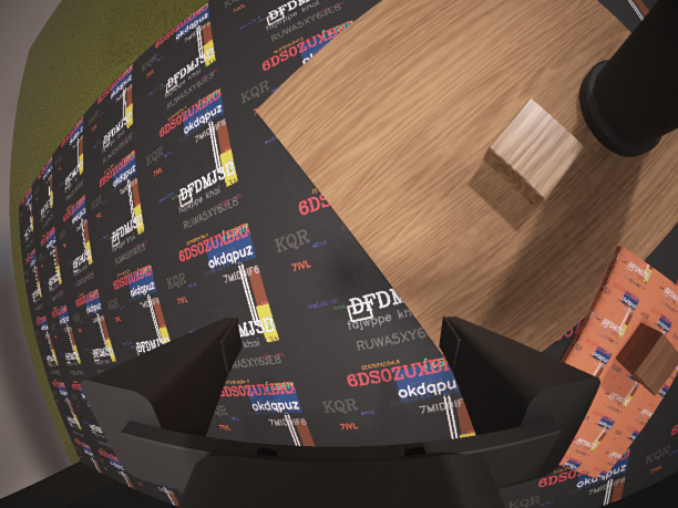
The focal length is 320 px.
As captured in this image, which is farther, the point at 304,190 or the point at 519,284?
the point at 304,190

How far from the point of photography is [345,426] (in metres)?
0.300

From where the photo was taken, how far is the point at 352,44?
0.274 m

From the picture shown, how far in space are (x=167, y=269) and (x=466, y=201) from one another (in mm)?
349

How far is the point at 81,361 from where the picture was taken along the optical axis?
48.5cm

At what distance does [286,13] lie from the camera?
0.299 m

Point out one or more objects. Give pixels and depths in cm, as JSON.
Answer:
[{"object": "book", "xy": [598, 350], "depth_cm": 20.6}, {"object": "block", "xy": [533, 152], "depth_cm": 19.5}]

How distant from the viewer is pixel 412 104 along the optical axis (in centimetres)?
26.0

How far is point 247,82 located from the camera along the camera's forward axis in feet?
1.043

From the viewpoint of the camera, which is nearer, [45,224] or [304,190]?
[304,190]

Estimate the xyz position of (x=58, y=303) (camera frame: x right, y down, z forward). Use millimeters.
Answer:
(-613, 110, 509)

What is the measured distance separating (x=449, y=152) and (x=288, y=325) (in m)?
0.222

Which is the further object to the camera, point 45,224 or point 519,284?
point 45,224

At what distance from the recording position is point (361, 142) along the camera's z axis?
10.93 inches

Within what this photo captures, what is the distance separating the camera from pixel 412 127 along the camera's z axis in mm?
262

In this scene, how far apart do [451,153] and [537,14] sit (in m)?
0.183

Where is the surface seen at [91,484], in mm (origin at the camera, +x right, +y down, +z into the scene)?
(-1645, 1546, 1297)

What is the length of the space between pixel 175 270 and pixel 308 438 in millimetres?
254
